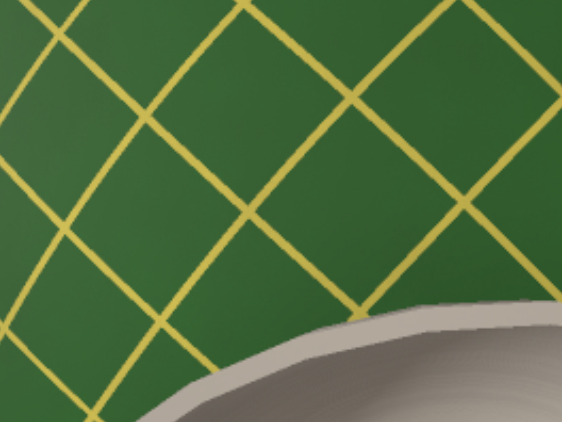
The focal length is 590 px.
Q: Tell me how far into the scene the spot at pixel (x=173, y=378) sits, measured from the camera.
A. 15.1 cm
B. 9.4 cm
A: A. 15.1 cm
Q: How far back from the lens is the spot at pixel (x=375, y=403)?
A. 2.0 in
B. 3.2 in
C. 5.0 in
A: C. 5.0 in
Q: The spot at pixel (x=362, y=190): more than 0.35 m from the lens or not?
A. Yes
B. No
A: B. No
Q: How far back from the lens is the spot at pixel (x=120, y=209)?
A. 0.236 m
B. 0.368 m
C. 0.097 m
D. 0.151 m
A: D. 0.151 m
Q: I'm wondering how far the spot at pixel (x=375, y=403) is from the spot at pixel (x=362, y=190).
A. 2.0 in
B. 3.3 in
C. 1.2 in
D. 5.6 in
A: A. 2.0 in
